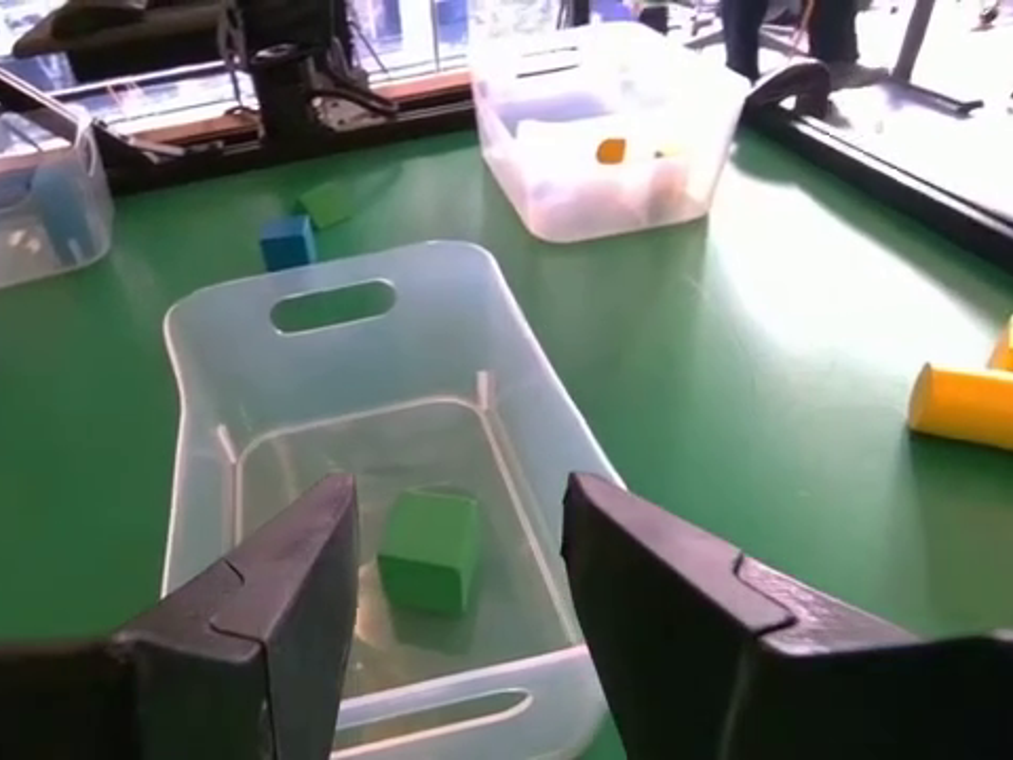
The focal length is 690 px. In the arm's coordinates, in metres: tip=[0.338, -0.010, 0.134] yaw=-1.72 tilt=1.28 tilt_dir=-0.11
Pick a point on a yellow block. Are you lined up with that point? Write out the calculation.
Yellow block: at (992, 408)
Spot straight below the gripper: (489, 694)
Gap right in the picture ≈ 0.206 m
Gap up in the picture ≈ 0.131 m
Picture right, in the arm's axes = (cos(yaw), sin(yaw)) = (cos(-1.72), sin(-1.72)) = (-0.149, -0.989)
Picture up, in the arm's axes = (-sin(yaw), cos(yaw)) = (0.989, -0.149)
Move = gap right × picture right + gap up × picture up = 0.206 × (-0.149, -0.989) + 0.131 × (0.989, -0.149) = (0.099, -0.223) m
Target = tip + move = (0.338, -0.010) + (0.099, -0.223) = (0.437, -0.233) m
Distance to move = √(0.099² + (-0.223)²) = 0.244 m
Lined up (within 0.02 m)? 0.244 ≥ 0.02, so no
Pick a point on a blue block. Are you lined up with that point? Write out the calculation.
Blue block: at (285, 239)
Spot straight below the gripper: (489, 694)
Gap right in the picture ≈ -0.101 m
Gap up in the picture ≈ 0.329 m
Picture right, in the arm's axes = (cos(yaw), sin(yaw)) = (cos(-1.72), sin(-1.72)) = (-0.149, -0.989)
Picture up, in the arm's axes = (-sin(yaw), cos(yaw)) = (0.989, -0.149)
Move = gap right × picture right + gap up × picture up = -0.101 × (-0.149, -0.989) + 0.329 × (0.989, -0.149) = (0.340, 0.051) m
Target = tip + move = (0.338, -0.010) + (0.340, 0.051) = (0.678, 0.041) m
Distance to move = √(0.340² + 0.051²) = 0.344 m
Lined up (within 0.02 m)? 0.344 ≥ 0.02, so no
